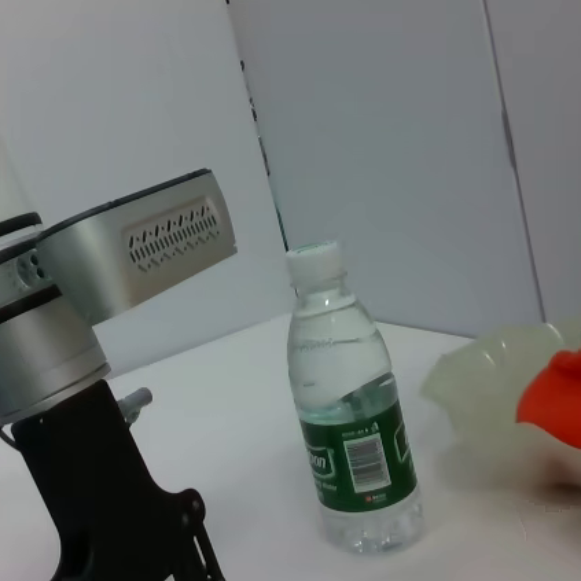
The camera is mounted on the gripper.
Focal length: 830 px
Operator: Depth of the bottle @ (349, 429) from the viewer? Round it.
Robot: 46 cm.
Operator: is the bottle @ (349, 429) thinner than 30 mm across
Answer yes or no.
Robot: No.
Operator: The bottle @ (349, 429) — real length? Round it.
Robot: 18 cm.
